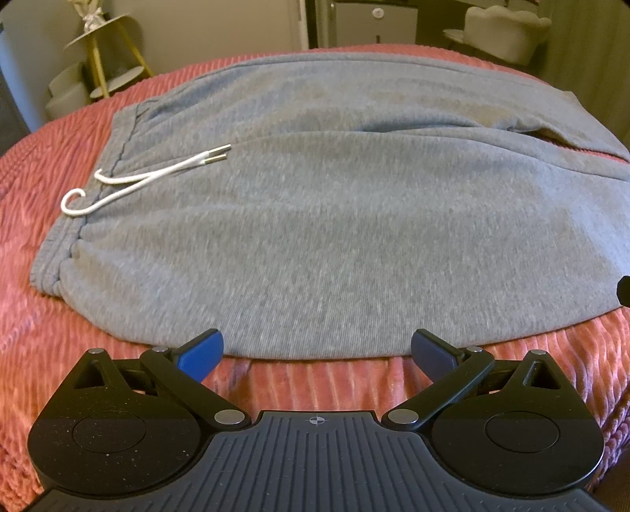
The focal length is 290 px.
Query: What is the depth value of the white drawstring (centimeters)? Spell it out.
Result: Twenty-five centimetres
Query: How far away from the viewer does the point at x=197, y=469 sit (centimeters)? Spell it out.
Result: Four centimetres
